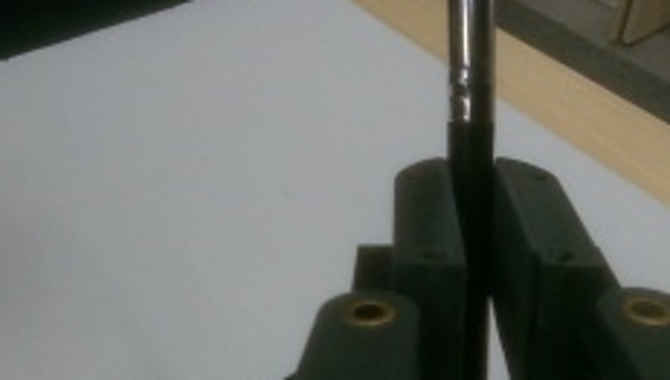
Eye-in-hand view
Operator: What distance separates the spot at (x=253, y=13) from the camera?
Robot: Looking through the camera, the spot at (x=253, y=13) is about 20 inches away.
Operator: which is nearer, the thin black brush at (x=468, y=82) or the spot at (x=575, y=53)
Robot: Between the thin black brush at (x=468, y=82) and the spot at (x=575, y=53), the one that comes first in depth is the thin black brush at (x=468, y=82).
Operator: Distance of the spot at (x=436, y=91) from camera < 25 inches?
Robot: Yes
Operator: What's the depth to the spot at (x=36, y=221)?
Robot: The spot at (x=36, y=221) has a depth from the camera of 14 inches.
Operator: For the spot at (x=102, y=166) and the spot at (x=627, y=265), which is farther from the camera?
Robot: Checking the spot at (x=102, y=166) against the spot at (x=627, y=265), the farther from the camera turns out to be the spot at (x=102, y=166).
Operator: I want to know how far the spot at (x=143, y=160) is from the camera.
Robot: From the viewpoint of this photo, the spot at (x=143, y=160) is 15 inches away.
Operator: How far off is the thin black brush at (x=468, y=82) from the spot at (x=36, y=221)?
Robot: The actual distance between the spot at (x=36, y=221) and the thin black brush at (x=468, y=82) is close to 13 inches.
